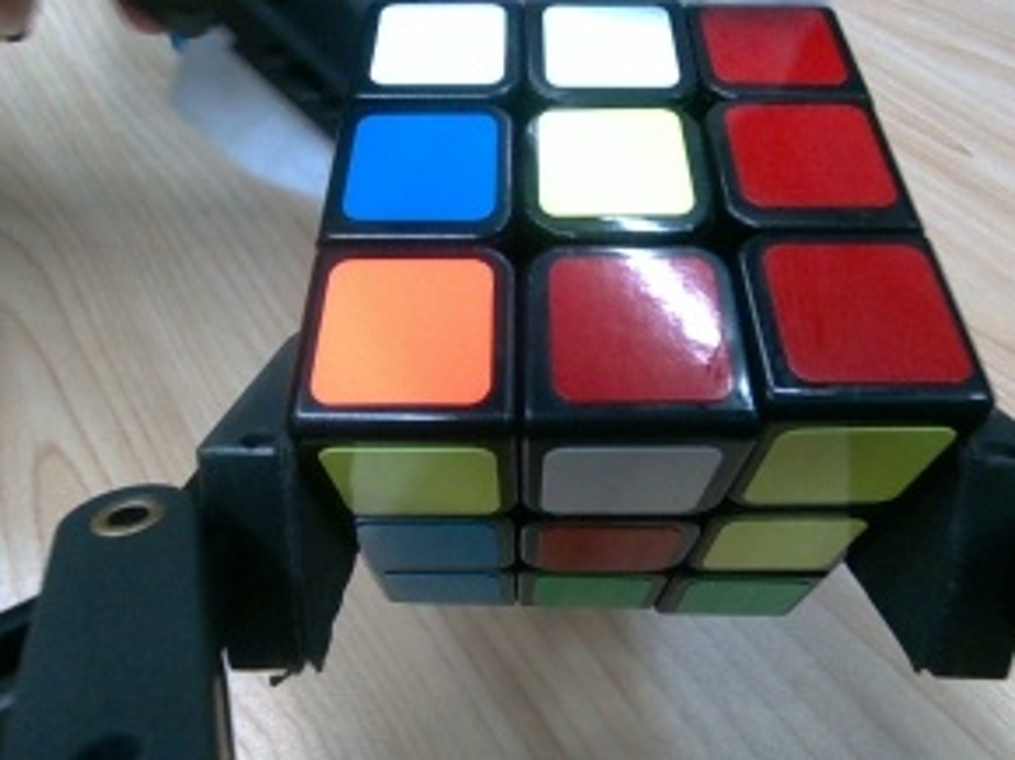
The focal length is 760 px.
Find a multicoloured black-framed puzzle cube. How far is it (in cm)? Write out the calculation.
Location: (642, 372)
Opposite edges: (311, 293), (958, 318)
Size in the image = √((958 − 311)² + (318 − 293)²) = 647 px
Physical size ≈ 5.0 cm
Distance = focal length × physical size / size in the image = 760 × 5.0 / 647 = 5.9 cm
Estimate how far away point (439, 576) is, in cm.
8.1
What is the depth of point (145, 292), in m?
0.199
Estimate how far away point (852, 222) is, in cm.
6.3
